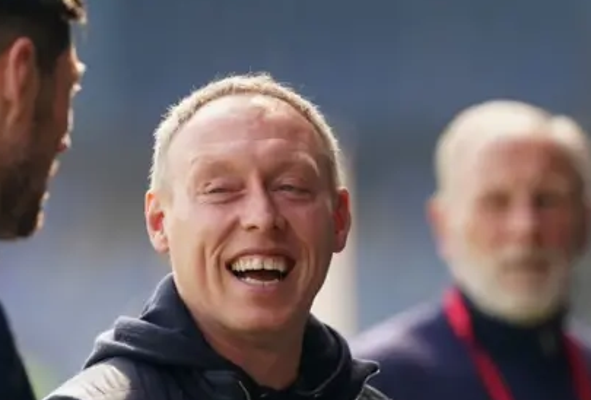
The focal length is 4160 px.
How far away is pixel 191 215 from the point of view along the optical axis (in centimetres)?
626

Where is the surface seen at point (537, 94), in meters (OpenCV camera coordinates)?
(3.05, -1.33, 52.53)

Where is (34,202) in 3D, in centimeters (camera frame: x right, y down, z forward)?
(-34, 0, 543)

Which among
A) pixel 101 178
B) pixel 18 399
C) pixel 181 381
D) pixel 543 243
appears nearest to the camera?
pixel 18 399

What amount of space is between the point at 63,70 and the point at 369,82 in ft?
156

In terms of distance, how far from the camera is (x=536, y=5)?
5333 cm

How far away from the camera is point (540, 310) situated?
980 cm

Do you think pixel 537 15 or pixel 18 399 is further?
pixel 537 15

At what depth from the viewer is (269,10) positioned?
5340 cm

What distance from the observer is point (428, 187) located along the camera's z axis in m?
51.5

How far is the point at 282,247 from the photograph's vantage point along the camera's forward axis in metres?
6.21

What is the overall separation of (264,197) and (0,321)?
54.1 inches

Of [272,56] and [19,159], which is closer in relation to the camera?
[19,159]

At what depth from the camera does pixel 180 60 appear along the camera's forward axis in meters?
52.7

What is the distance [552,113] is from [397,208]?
249 cm

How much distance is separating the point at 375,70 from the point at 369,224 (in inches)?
126

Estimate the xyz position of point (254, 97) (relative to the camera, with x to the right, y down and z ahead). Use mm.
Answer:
(-63, -159, 6447)

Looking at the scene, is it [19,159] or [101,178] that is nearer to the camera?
[19,159]

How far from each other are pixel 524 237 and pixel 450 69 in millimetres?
42790

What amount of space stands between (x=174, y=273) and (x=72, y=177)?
44291 mm

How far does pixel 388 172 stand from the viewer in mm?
51621

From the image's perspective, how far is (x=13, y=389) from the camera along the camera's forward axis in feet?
16.0

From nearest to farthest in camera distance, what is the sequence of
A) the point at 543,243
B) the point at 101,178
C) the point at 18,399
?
1. the point at 18,399
2. the point at 543,243
3. the point at 101,178
